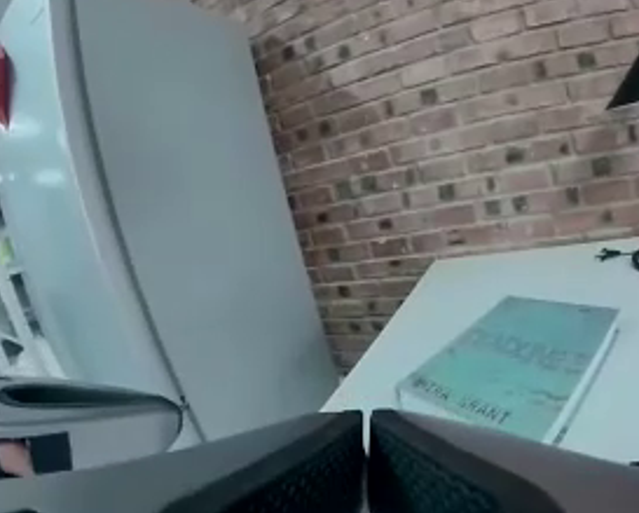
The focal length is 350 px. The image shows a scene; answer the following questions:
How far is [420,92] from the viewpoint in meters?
0.741

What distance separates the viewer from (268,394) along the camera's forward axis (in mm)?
806

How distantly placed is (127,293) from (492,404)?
0.549 metres

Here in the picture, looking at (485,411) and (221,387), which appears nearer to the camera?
(485,411)

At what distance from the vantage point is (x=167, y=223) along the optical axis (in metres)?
0.638

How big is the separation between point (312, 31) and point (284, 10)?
0.114 m

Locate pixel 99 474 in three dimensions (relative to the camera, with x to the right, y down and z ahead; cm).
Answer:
(-4.8, 4.6, 6.5)

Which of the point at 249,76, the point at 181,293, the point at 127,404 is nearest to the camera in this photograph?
the point at 127,404

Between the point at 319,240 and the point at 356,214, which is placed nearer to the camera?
the point at 356,214

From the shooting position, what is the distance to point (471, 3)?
61.5 cm

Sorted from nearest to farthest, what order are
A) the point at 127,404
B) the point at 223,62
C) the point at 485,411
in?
the point at 127,404 < the point at 485,411 < the point at 223,62

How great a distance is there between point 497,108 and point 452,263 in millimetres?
370

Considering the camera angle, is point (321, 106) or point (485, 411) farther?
point (321, 106)

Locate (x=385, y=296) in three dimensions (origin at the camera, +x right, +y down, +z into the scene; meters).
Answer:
(0.179, 0.112, 0.964)

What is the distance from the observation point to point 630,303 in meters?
0.391

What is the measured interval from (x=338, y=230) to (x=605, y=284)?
0.663 meters

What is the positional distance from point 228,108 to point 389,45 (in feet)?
1.338

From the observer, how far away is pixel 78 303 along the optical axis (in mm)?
627

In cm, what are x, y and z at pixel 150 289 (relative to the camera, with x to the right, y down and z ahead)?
(-29.1, 5.8, 59.7)

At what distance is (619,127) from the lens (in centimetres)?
54.8

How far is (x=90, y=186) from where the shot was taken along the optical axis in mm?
512

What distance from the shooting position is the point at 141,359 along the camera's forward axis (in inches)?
22.66

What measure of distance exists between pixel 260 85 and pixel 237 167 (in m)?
0.316
